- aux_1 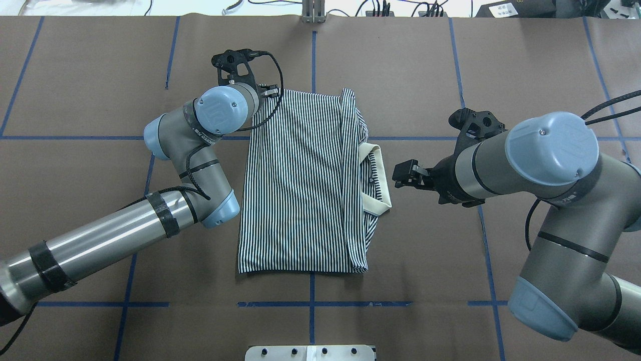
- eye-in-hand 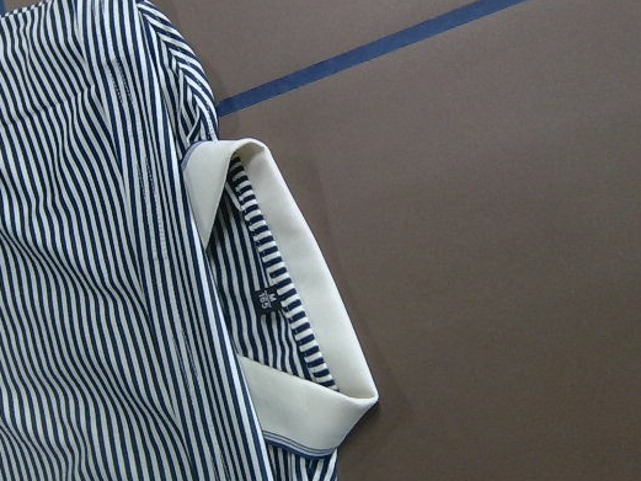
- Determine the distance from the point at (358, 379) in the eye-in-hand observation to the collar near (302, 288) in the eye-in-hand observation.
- approx. 6 cm
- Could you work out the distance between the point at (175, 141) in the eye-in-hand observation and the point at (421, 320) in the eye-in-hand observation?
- approx. 17 cm
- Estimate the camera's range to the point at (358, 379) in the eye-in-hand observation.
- approx. 30 cm
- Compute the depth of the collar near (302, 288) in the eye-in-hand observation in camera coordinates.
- approx. 31 cm
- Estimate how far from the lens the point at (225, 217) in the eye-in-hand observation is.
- approx. 32 cm
